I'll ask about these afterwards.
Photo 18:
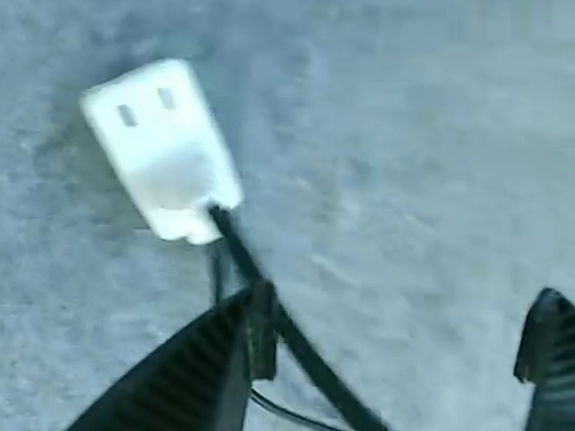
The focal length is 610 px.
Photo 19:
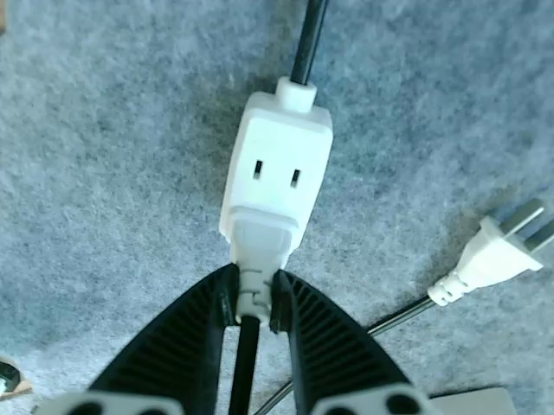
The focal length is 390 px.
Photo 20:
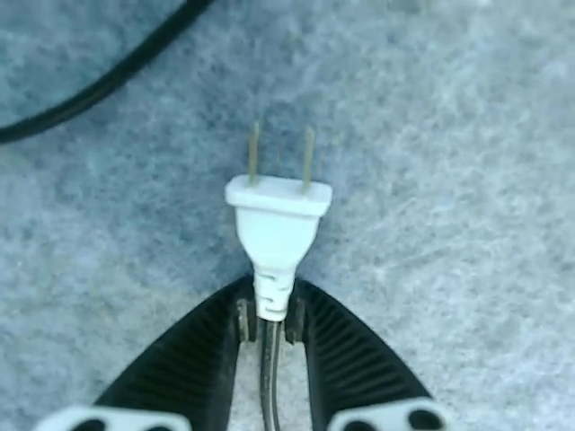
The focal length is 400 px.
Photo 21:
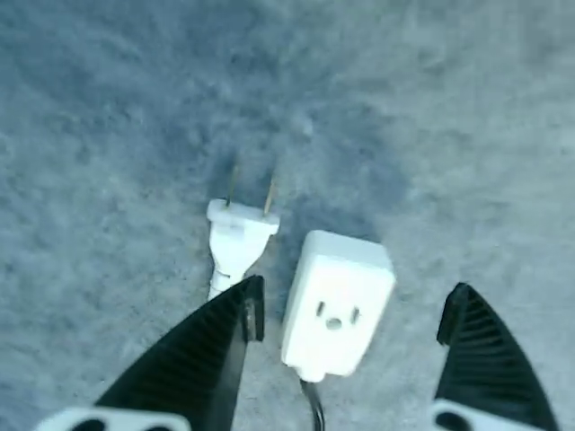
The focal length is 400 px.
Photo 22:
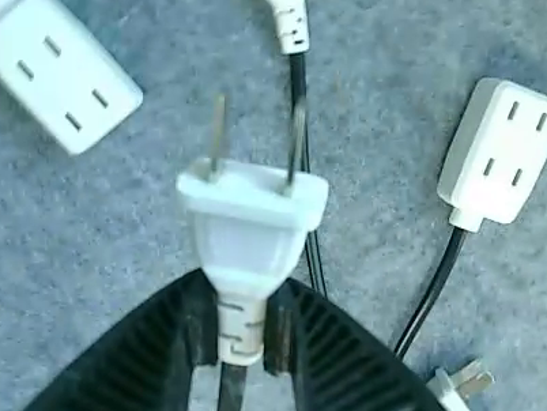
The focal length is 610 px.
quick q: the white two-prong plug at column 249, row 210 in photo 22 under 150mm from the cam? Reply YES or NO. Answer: YES.
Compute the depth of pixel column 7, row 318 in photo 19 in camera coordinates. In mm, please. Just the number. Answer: 194
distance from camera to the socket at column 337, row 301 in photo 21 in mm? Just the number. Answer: 131
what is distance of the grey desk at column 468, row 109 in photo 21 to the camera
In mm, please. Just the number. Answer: 133
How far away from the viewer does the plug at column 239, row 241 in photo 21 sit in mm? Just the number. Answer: 133
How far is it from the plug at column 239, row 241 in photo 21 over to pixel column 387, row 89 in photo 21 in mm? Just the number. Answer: 69
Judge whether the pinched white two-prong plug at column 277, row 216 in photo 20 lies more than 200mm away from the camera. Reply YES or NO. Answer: NO.
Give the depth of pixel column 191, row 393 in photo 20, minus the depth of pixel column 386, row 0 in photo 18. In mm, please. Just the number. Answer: -109
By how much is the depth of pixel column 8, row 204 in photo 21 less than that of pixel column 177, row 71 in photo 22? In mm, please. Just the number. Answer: 81
